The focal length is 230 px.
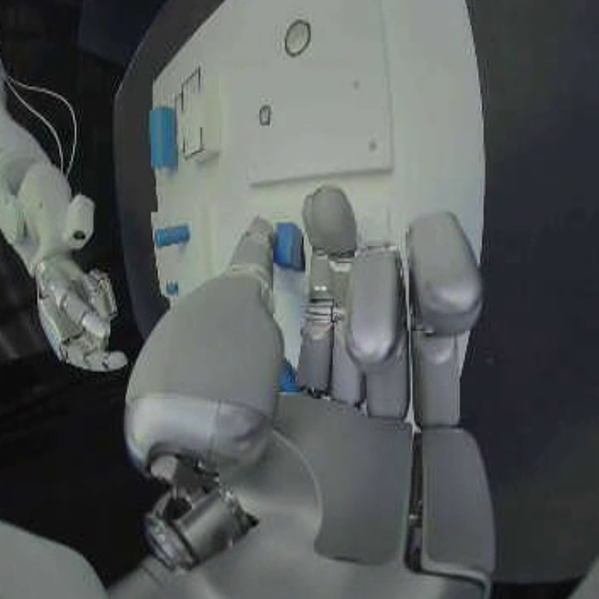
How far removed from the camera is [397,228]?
0.396 ft

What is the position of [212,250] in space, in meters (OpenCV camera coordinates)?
(-0.086, -0.038, 0.217)

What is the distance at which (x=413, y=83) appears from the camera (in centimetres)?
9.5

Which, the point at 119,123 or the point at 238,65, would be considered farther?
the point at 119,123

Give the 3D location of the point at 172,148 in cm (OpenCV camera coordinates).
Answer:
(-14.8, -13.7, 21.6)

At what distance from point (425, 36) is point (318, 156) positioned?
0.297 feet

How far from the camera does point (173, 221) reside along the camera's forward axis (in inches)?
9.86

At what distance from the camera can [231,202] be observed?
0.621 ft

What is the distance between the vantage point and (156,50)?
231 millimetres

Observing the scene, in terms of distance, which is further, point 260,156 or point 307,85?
point 260,156

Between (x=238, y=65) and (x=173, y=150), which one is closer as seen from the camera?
(x=238, y=65)

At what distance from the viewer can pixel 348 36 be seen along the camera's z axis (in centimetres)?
9.9

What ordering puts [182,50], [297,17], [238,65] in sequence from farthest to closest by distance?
[182,50], [238,65], [297,17]

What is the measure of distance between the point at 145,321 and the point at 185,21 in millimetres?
457

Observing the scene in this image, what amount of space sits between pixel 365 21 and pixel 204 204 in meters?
0.191

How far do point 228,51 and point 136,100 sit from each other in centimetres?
30.3

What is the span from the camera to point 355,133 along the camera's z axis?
0.376 feet

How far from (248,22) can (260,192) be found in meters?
0.126

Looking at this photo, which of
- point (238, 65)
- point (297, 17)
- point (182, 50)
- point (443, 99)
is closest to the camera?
point (443, 99)

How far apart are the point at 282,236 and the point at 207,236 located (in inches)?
4.48

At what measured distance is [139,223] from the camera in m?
0.346

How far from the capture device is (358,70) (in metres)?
0.103

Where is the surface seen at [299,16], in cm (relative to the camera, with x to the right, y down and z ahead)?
(0.2, -15.6, 10.9)
